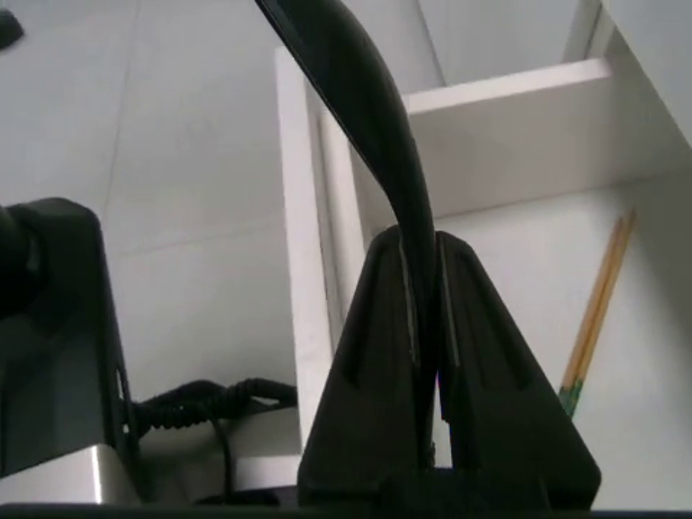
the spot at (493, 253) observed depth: 1.3 ft.
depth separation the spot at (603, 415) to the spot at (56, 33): 3.6 ft.
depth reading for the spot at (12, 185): 3.9 ft.
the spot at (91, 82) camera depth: 4.2 ft.
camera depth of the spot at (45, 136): 4.0 ft.
